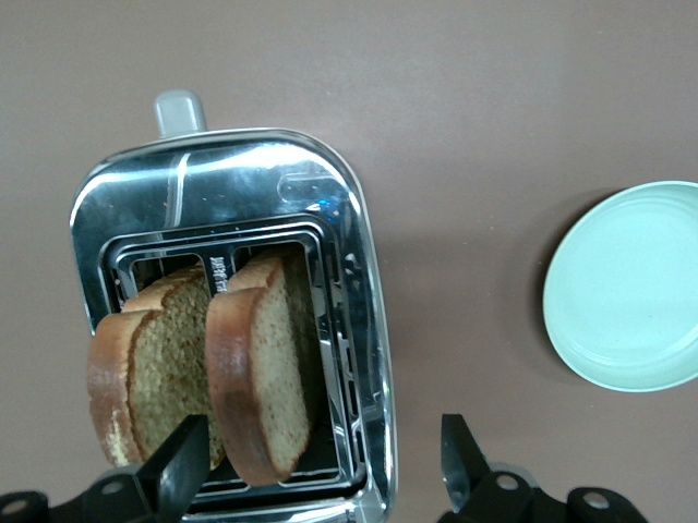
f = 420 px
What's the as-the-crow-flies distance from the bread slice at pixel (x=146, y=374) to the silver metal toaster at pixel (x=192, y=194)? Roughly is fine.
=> 8 cm.
